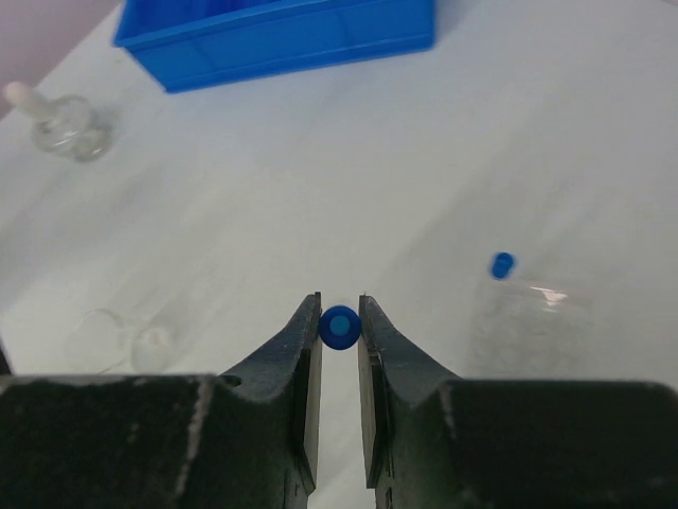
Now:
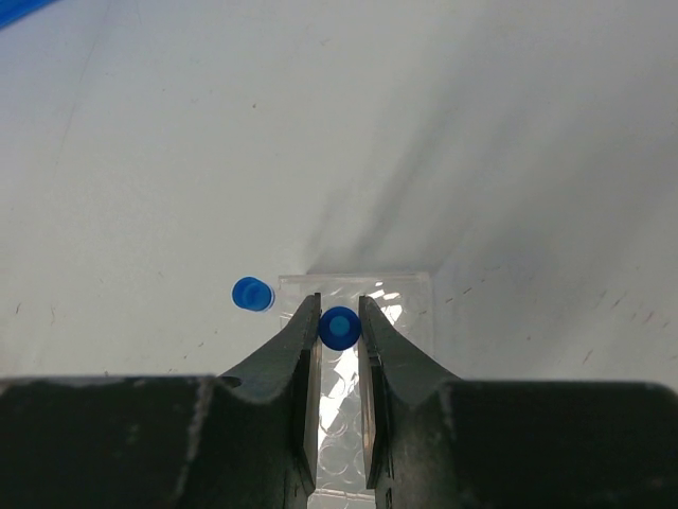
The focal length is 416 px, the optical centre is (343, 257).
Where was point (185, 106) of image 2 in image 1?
[394, 154]
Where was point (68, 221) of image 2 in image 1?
[273, 214]
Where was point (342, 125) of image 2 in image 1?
[518, 189]
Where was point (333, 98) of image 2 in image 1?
[513, 171]
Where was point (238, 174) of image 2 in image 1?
[429, 207]
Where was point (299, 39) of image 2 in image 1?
[493, 129]
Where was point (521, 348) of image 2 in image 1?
[645, 366]
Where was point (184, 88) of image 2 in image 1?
[396, 143]
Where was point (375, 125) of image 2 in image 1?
[544, 194]
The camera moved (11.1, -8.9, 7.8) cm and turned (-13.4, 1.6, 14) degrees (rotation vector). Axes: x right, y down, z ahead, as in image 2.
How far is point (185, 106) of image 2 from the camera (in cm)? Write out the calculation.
Same point in image 1: (394, 154)
Lens distortion: small
Corrected for the turn = (394, 154) rotated by (13.4, -1.6, -14) degrees = (345, 34)
Shift in x = 345 - 185 = 160 px
Pixels from centre = 345 - 343 = 2 px
Depth = (focal length * move right - pixels from centre * move ahead) / shift = (416 * 11.1 - 2 * 7.8) / 160 = (4617.6 - 15.6) / 160 = 4602 / 160 = 28.8 cm
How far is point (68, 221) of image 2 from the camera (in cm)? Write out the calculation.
Same point in image 1: (273, 214)
Lens distortion: small
Corrected for the turn = (273, 214) rotated by (13.4, -1.6, -14) degrees = (236, 133)
Shift in x = 236 - 68 = 168 px
Pixels from centre = 236 - 343 = -107 px
Depth = (focal length * move right - pixels from centre * move ahead) / shift = (416 * 11.1 - (-107) * 7.8) / 168 = (4617.6 - (-834.6)) / 168 = 5452.2 / 168 = 32.5 cm
